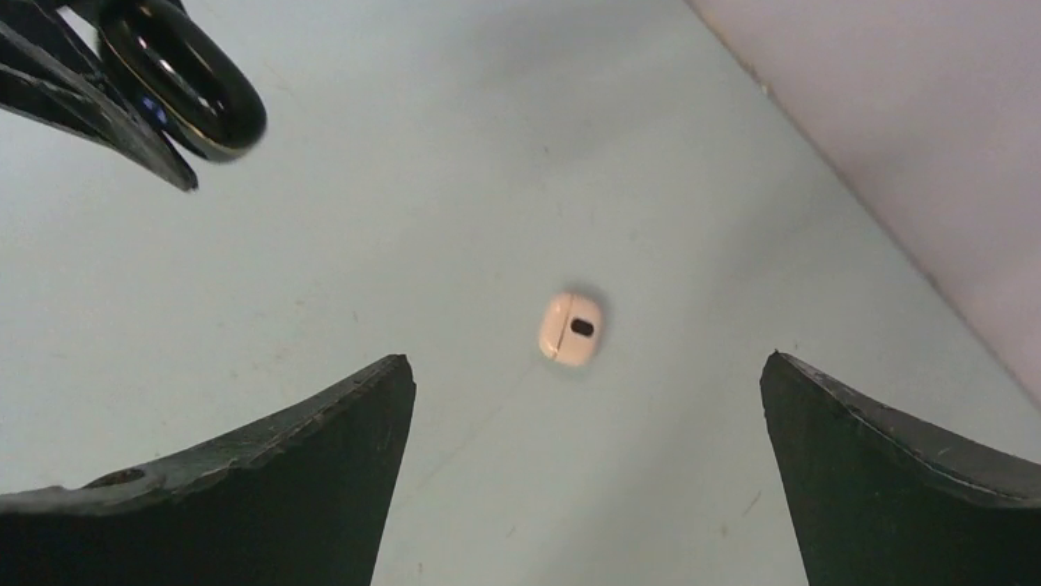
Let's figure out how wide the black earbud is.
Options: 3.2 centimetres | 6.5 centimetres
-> 3.2 centimetres
